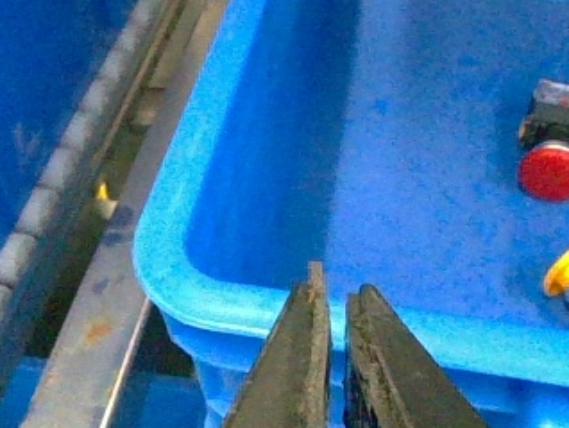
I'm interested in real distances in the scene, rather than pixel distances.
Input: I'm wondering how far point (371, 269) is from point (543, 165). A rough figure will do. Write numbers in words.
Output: Five inches.
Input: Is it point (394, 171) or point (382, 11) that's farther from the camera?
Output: Point (382, 11).
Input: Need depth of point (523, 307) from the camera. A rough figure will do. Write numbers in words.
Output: Fifteen inches.
